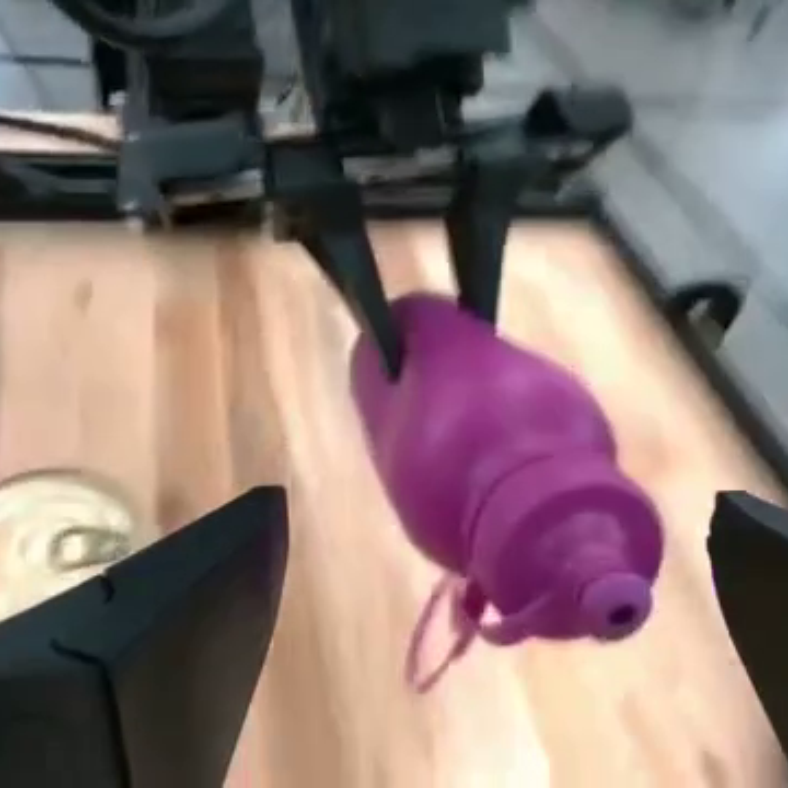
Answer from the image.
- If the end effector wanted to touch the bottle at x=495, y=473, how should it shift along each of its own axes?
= right: 0.6 centimeters / down: 3.1 centimeters / forward: 7.8 centimeters
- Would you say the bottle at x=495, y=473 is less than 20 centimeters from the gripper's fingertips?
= yes
